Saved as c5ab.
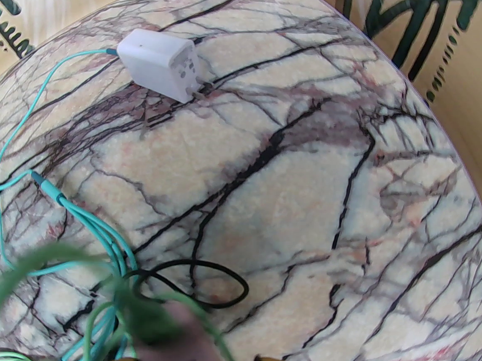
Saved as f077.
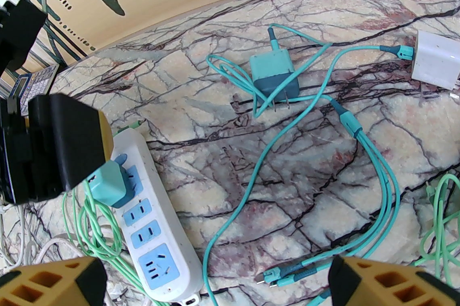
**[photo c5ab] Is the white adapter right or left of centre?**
Left

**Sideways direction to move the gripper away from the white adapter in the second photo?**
Left

